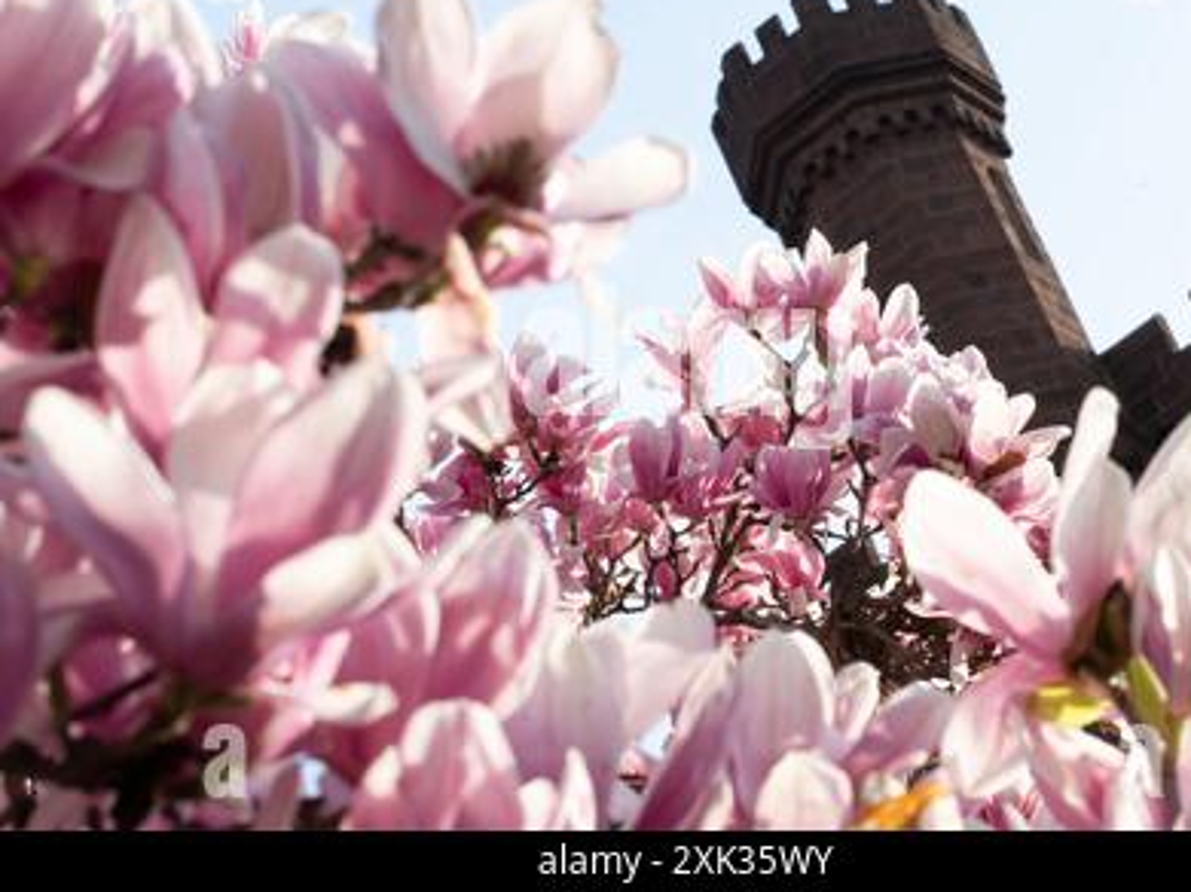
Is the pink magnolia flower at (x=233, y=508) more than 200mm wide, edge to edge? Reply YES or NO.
NO

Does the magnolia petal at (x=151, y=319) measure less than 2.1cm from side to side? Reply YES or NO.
NO

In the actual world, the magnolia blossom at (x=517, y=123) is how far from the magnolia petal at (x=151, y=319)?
around 15.2cm

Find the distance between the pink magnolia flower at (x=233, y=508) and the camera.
around 74.9cm

